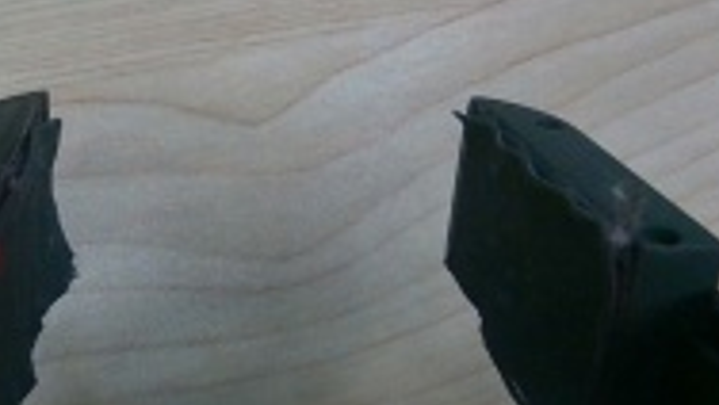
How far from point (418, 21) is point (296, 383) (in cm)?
7.5

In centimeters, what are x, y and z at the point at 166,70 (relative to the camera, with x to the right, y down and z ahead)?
(-3.4, -2.3, 14.4)

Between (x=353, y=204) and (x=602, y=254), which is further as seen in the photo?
(x=353, y=204)

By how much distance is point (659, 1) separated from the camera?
0.588ft

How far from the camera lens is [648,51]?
0.17 meters

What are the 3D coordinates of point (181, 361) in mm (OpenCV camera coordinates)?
(-27, 24, 123)

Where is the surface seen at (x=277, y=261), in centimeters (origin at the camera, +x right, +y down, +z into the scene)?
(-1.3, 0.9, 13.4)

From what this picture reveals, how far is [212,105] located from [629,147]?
2.95 inches

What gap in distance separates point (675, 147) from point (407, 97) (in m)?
0.05

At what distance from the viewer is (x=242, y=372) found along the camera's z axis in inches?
4.93

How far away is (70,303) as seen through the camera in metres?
0.12

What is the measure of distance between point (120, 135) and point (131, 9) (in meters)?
0.03

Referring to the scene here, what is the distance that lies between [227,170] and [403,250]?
3.2cm

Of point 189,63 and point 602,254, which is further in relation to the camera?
point 189,63

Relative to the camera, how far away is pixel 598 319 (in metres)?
0.08

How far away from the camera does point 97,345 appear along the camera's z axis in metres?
0.12

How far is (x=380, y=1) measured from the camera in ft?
0.53

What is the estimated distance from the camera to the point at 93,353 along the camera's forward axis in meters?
0.12

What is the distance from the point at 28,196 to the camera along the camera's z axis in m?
0.08

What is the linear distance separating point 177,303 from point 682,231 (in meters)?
0.07
